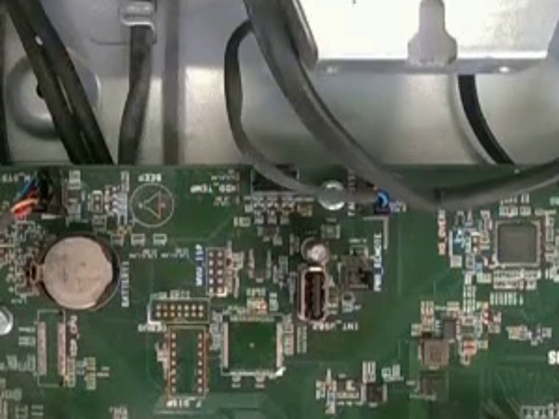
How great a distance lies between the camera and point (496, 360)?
210 millimetres

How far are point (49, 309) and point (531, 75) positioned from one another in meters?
0.16

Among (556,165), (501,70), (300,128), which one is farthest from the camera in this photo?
(300,128)

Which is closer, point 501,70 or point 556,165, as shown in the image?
point 501,70

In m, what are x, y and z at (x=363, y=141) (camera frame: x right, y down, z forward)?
(0.025, -0.020, 0.225)

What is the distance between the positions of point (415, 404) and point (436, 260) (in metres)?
0.04

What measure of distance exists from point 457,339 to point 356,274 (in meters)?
0.03

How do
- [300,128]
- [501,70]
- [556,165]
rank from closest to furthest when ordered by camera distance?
1. [501,70]
2. [556,165]
3. [300,128]

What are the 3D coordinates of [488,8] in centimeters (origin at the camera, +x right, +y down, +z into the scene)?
(3.5, -3.4, 13.1)

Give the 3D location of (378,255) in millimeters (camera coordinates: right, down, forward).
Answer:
(27, 13, 210)

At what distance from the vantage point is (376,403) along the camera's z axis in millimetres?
207

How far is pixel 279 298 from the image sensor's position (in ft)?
0.68

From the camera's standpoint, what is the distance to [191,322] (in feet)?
0.68

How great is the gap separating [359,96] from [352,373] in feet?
0.27

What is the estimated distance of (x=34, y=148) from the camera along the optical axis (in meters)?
0.22

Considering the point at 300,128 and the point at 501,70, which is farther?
the point at 300,128

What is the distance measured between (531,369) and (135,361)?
0.11m

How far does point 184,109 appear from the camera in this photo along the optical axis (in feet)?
0.74

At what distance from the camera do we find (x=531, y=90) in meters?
0.23

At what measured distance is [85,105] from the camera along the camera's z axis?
0.715ft

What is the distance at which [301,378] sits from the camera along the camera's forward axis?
0.681 feet
